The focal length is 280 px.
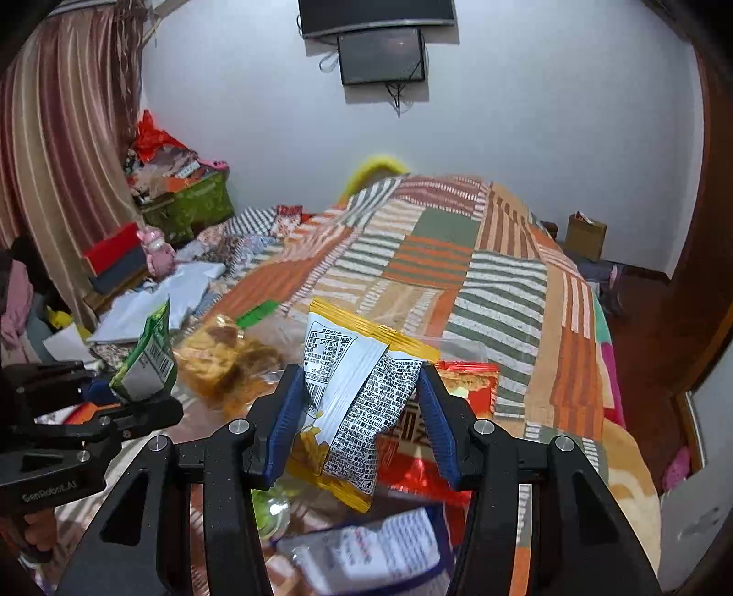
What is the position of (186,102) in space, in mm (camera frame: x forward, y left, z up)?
(1247, 1129, 1323)

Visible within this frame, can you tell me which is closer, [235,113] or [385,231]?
[385,231]

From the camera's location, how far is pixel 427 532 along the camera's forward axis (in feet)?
0.364

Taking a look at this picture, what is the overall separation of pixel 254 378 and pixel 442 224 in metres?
0.410

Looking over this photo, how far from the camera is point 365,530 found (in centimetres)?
12.1

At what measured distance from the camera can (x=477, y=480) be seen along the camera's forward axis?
2.40 inches

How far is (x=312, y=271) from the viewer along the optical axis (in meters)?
0.428

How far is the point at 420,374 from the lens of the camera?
0.375ft

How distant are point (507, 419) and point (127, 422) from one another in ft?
0.973

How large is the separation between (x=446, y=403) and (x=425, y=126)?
1.437 meters

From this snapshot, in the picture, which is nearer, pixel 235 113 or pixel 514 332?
pixel 514 332

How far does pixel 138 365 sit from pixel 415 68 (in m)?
1.409

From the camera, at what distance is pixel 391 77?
3.218 feet

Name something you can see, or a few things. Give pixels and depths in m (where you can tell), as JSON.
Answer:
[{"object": "clear bin", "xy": [458, 346]}, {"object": "yellow-edged packet", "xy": [352, 394], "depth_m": 0.107}]

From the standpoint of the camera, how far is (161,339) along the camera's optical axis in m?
0.131

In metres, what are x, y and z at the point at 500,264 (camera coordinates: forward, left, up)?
(0.388, -0.213, 0.061)

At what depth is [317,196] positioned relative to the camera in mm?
1552

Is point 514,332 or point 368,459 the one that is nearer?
point 368,459
